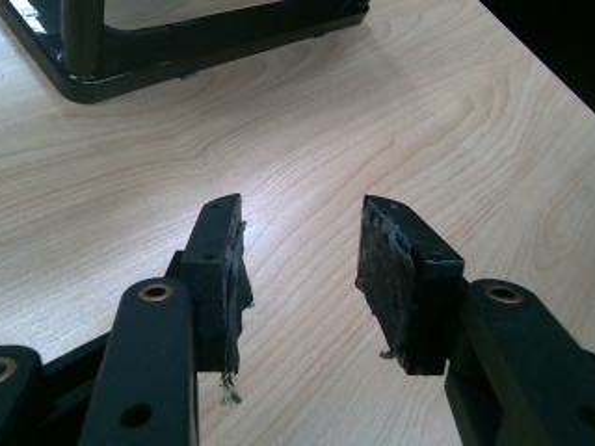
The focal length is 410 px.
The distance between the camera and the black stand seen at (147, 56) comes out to 20.6 centimetres.
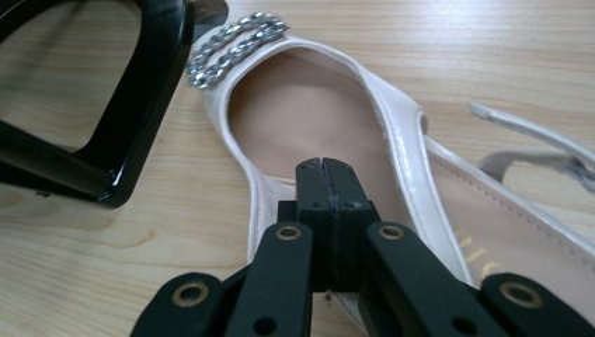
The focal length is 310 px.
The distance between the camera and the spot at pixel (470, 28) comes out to 17.5 centimetres.
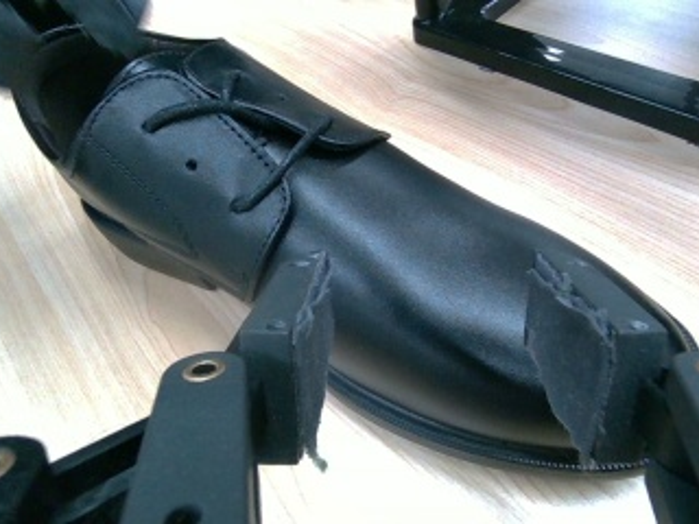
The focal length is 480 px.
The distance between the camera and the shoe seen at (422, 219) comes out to 16.7 centimetres.
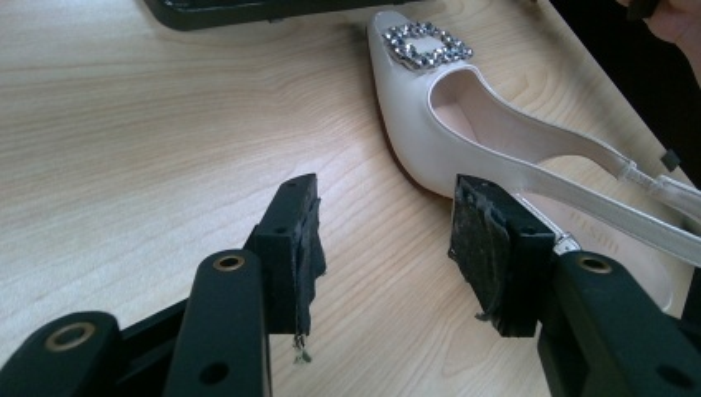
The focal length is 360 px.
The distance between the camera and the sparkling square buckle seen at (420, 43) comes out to 22.3 centimetres.
